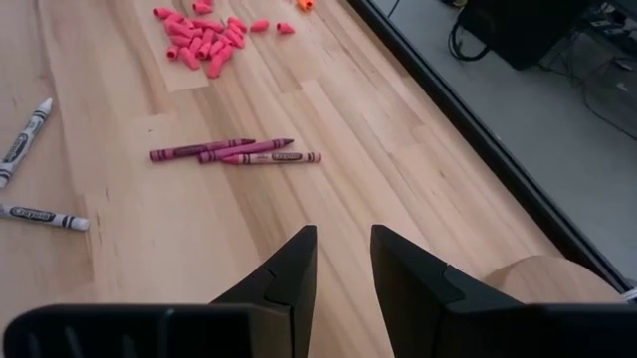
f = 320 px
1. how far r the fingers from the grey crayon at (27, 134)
I estimate 0.291m.
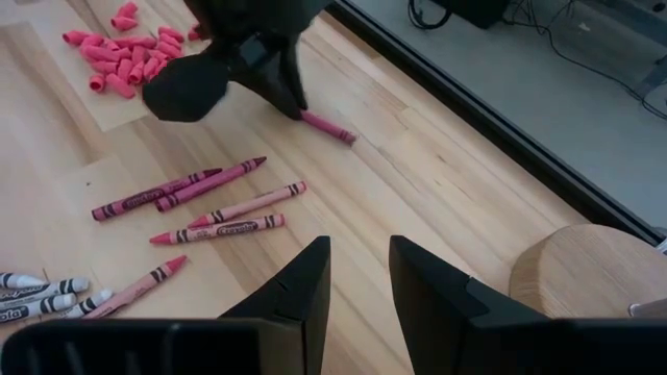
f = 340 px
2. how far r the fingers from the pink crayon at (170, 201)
I estimate 0.184m.
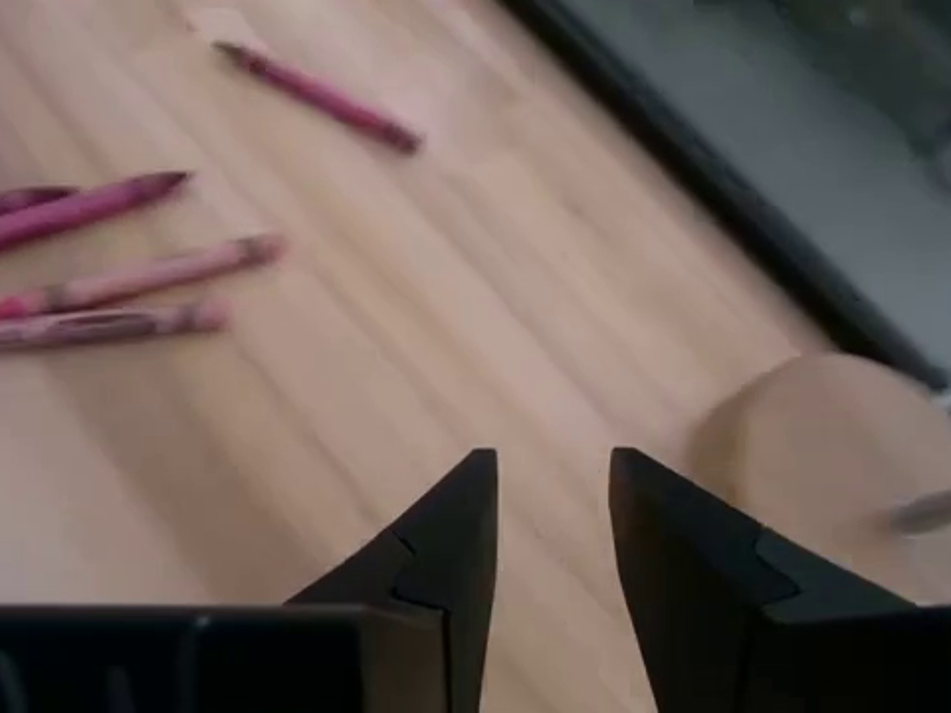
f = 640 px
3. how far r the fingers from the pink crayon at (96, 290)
I estimate 0.170m.
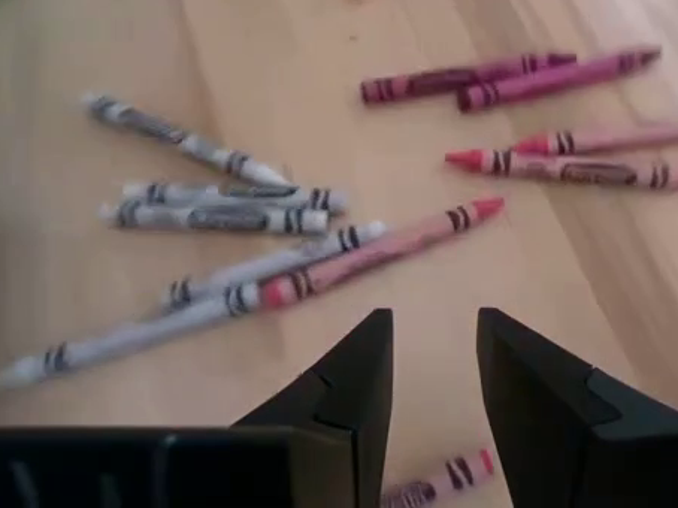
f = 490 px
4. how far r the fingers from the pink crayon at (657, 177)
I estimate 0.123m.
